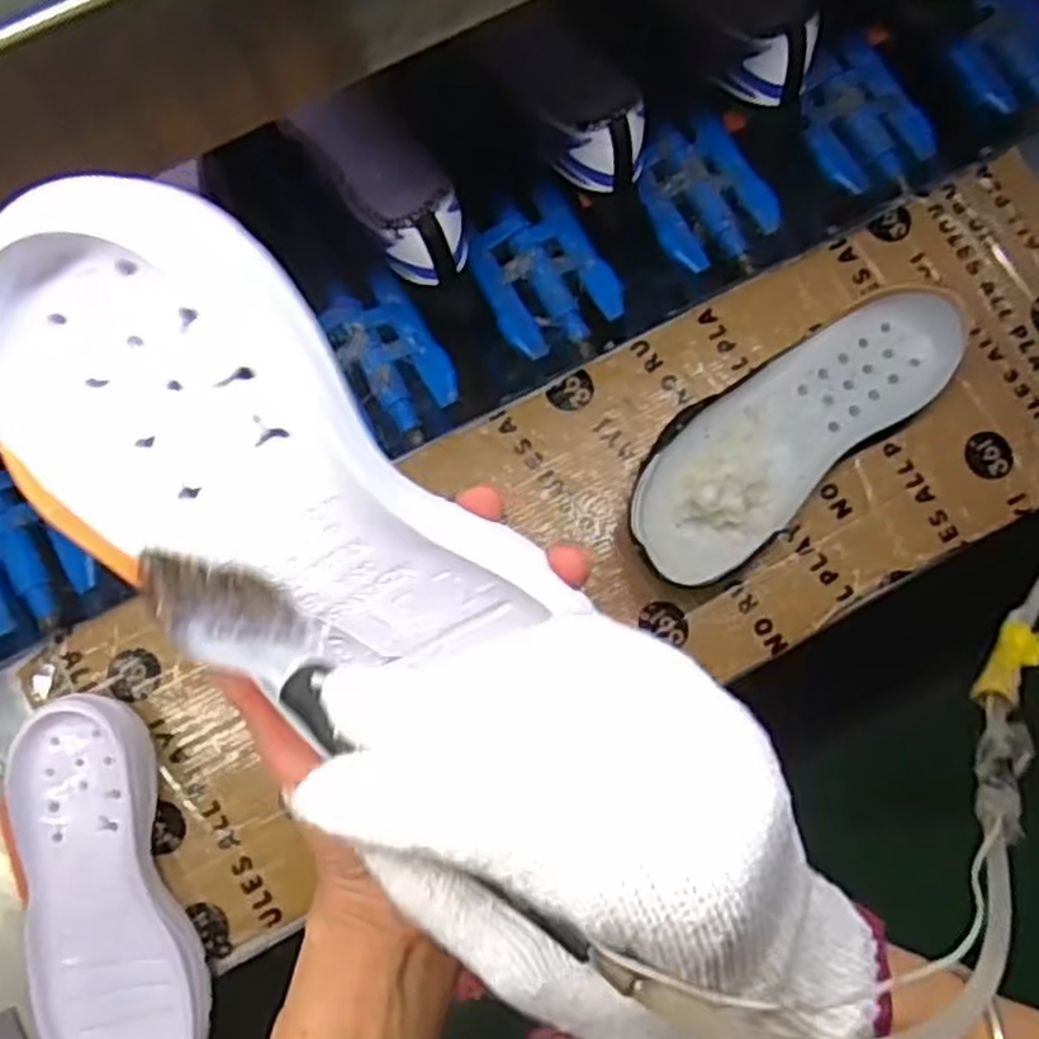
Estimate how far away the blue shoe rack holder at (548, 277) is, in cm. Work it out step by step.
Opposite edges: (498, 214), (588, 345)
Actual size ~ 11.6 cm
Apparent size = sqrt((588 - 498)**2 + (345 - 214)**2) = 159 px
Focal length ~ 910 px
Distance from the camera = focal length * actual size / apparent size = 910 * 11.6 / 159 = 66.4 cm
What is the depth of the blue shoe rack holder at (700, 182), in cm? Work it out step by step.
Opposite edges: (652, 129), (750, 262)
Actual size ~ 12.2 cm
Apparent size = sqrt((750 - 652)**2 + (262 - 129)**2) = 165 px
Distance from the camera = focal length * actual size / apparent size = 910 * 12.2 / 165 = 67.3 cm
